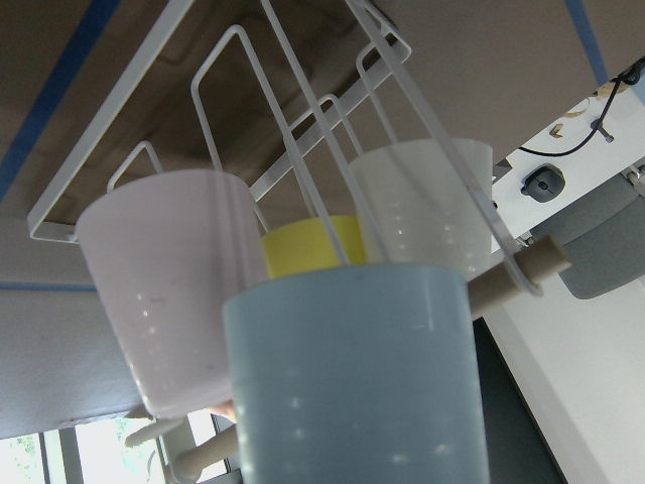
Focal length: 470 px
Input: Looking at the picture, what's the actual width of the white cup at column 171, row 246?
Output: Probably around 6.3 centimetres.
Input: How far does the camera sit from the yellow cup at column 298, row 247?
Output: It's roughly 25.4 centimetres from the lens.
